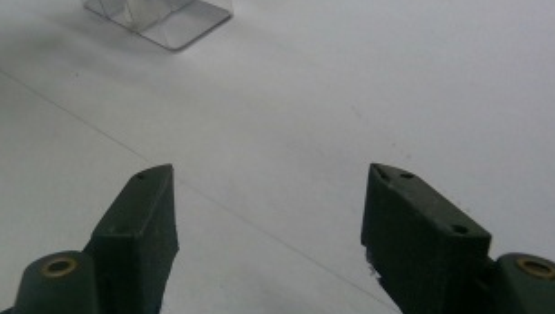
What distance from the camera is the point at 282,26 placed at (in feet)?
0.891

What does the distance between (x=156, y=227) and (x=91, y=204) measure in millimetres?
123

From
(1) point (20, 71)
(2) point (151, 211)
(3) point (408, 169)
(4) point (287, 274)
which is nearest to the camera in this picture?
(2) point (151, 211)

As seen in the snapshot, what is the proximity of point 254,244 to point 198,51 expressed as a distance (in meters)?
0.148

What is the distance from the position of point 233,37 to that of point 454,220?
0.726 ft

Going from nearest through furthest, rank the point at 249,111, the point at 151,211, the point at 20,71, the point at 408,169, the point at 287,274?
the point at 151,211 < the point at 287,274 < the point at 408,169 < the point at 249,111 < the point at 20,71

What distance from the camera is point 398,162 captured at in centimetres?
19.0

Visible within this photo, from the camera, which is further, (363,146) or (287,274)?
(363,146)

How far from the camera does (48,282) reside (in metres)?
0.057

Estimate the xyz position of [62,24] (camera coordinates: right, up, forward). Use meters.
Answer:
(-0.170, 0.105, 0.298)

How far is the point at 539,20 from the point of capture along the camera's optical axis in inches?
10.07

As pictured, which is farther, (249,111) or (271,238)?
(249,111)

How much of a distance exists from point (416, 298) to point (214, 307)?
0.293 ft

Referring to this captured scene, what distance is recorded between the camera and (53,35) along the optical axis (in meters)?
0.289

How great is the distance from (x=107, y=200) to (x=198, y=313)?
0.075 meters

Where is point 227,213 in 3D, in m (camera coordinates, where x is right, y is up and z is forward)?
(-0.023, -0.025, 0.175)

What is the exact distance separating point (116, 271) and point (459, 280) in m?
0.061

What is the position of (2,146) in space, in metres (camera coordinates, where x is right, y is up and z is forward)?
(-0.159, 0.007, 0.212)

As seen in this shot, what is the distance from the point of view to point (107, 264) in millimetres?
66

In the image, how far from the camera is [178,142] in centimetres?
20.6

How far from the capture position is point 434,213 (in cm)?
7.9

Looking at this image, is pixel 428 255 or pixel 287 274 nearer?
pixel 428 255

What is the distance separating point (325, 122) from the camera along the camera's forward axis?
8.25 inches
